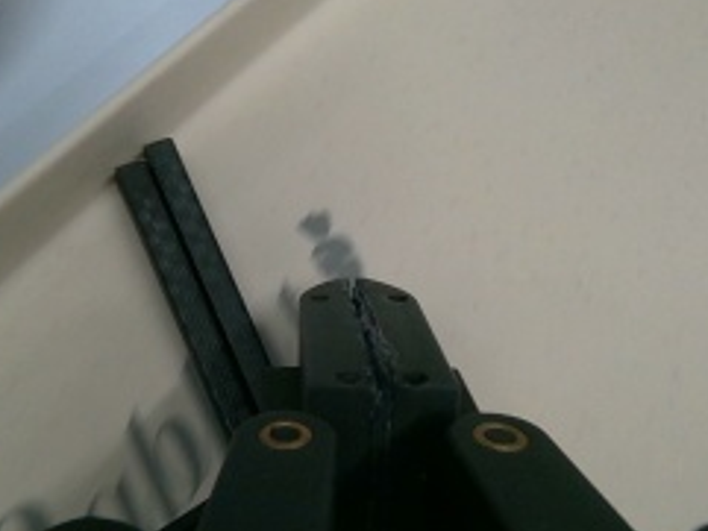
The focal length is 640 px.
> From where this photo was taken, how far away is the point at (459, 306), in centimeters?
approximately 12.6 centimeters
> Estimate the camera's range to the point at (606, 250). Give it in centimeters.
approximately 13.8 centimeters
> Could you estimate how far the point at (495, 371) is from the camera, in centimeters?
approximately 12.2 centimeters
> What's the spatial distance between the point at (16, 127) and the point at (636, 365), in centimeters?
approximately 13.3 centimeters
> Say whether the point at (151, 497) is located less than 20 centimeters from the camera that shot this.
yes
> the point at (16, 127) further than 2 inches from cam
yes
